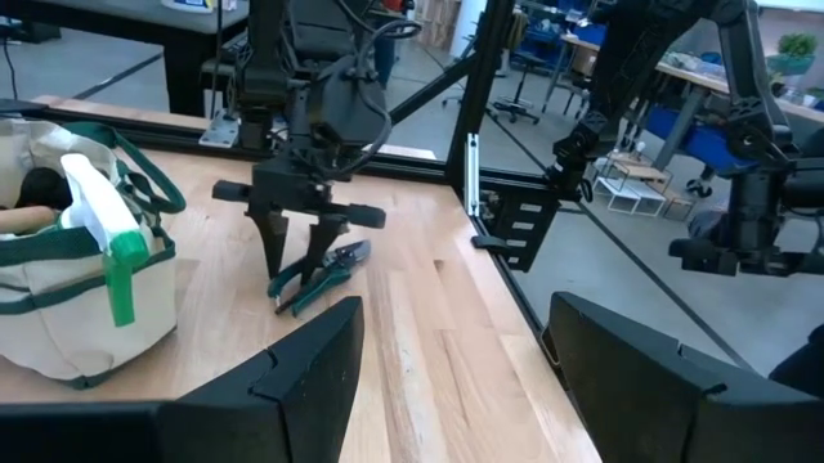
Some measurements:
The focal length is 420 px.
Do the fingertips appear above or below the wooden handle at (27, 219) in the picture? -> below
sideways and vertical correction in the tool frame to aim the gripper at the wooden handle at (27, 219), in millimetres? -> left by 283 millimeters / down by 32 millimeters
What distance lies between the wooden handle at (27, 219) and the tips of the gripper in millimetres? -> approximately 335 millimeters
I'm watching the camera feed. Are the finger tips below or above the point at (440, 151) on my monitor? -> below
